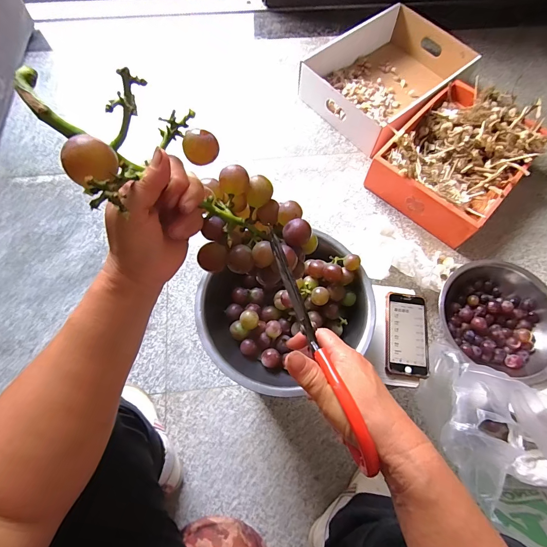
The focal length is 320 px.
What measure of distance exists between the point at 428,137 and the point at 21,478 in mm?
1042

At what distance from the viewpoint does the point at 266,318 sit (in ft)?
1.70

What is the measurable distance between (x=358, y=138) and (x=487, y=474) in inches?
33.44

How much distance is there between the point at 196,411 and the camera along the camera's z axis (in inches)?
25.96

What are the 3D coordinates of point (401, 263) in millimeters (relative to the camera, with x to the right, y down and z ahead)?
(304, -21, 758)

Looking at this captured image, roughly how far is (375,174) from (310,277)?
1.514 ft

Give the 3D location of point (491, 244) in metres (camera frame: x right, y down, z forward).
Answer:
(0.565, -0.074, 0.831)

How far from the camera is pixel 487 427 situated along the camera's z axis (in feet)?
2.15

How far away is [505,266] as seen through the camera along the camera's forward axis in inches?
27.14

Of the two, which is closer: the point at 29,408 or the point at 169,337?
the point at 29,408

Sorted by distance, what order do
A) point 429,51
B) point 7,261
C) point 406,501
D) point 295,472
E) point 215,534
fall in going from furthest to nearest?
point 429,51 > point 7,261 > point 295,472 > point 215,534 > point 406,501

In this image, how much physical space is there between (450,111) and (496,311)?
534 millimetres

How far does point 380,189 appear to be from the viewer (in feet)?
2.80

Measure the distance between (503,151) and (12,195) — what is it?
4.189 ft

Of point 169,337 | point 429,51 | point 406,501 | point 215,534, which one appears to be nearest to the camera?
point 406,501

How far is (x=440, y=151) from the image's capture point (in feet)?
2.88

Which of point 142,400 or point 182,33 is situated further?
point 182,33

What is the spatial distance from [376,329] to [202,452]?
0.42 metres

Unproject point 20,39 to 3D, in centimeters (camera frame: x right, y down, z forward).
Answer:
(-78.7, -72.4, 103.3)

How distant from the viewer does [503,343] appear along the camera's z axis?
69.1cm

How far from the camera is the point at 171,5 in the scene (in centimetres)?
117.9

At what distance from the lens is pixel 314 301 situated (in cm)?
48.6

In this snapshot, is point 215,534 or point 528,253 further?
point 528,253
